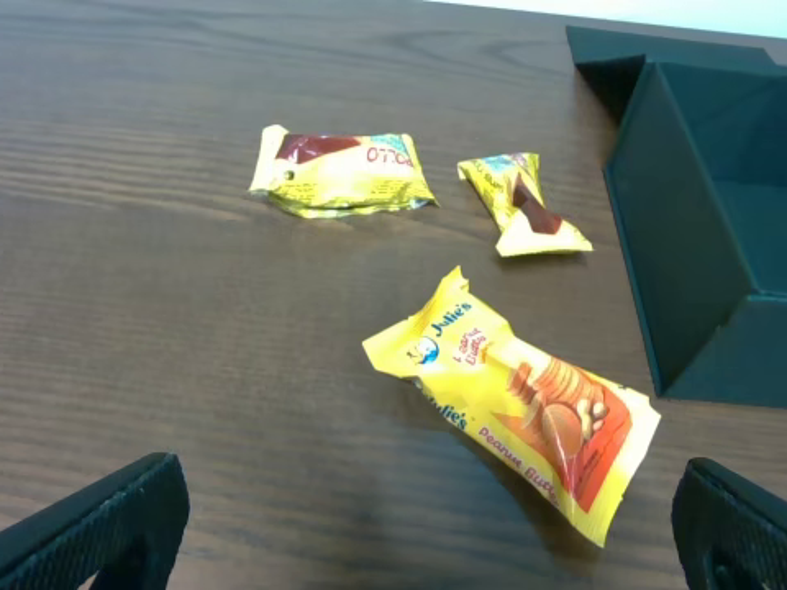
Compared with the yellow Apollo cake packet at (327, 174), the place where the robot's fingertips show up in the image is lower.
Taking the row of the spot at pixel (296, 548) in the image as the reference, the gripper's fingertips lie above it.
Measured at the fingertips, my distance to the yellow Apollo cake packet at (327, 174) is 23.4 cm.
